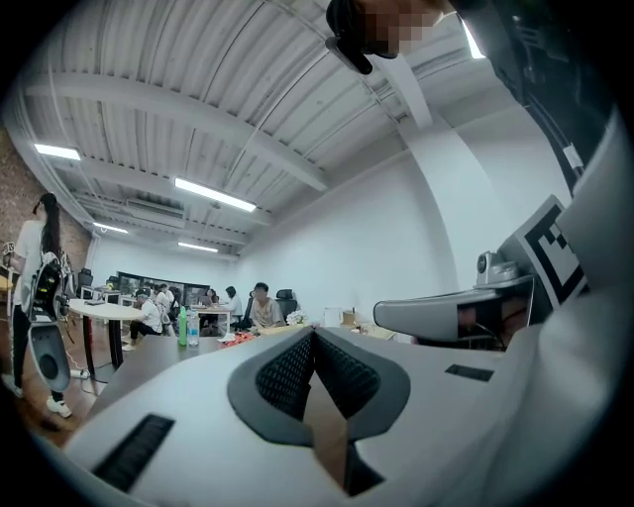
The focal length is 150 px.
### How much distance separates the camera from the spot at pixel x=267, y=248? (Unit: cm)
Depth: 370.3 centimetres.

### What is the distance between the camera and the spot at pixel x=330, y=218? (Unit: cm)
That's 240.9 centimetres.

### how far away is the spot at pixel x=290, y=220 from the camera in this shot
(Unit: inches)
Looks like 124.6 inches.

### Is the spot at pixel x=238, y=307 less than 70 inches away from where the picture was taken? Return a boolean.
False

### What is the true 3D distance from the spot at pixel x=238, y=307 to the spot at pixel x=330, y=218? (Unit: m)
About 2.917 metres, straight-line.

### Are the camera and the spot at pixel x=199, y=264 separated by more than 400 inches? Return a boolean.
False

